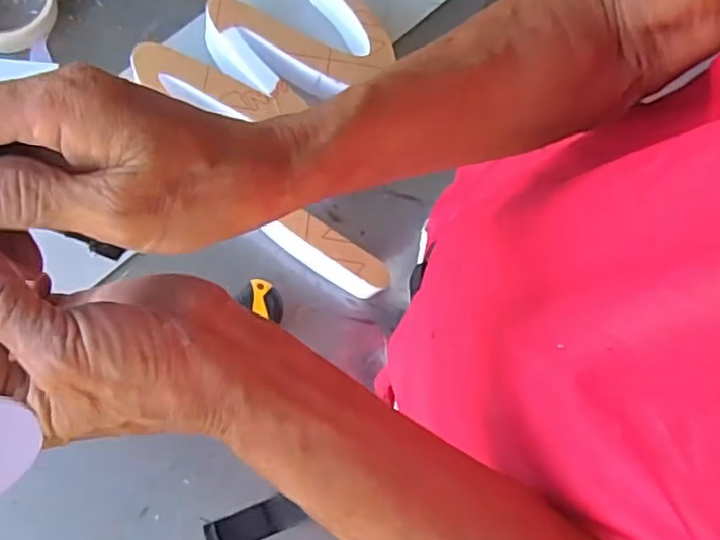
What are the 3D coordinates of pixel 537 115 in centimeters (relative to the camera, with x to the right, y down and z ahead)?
(8.6, -7.7, 35.1)

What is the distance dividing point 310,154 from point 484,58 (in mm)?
112

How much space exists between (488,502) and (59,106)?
0.795 ft

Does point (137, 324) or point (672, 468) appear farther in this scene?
point (672, 468)

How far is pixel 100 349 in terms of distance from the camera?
23.1 cm

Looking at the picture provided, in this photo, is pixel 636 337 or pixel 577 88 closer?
pixel 636 337

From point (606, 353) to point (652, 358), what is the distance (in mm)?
25

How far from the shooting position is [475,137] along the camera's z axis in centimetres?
33.7

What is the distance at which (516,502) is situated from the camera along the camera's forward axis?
0.330 meters

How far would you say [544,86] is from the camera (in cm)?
34.2

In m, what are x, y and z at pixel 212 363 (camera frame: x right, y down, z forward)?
(-0.056, 0.035, 0.254)

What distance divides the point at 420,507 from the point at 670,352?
112 millimetres

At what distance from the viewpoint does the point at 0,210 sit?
21.3 cm

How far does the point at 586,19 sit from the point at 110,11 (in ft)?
1.429

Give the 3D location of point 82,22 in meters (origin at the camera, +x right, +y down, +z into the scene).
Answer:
(-0.255, -0.228, 0.583)

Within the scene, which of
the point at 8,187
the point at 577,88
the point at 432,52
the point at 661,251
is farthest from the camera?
the point at 577,88

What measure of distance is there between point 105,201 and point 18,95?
0.044 m

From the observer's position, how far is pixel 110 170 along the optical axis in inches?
8.64

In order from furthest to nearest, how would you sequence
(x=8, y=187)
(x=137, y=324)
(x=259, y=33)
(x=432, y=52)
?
(x=259, y=33)
(x=432, y=52)
(x=137, y=324)
(x=8, y=187)

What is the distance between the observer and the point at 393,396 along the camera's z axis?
507 millimetres

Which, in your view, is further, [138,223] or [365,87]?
[365,87]

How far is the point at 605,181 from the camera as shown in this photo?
303 mm

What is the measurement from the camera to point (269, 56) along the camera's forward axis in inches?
22.45
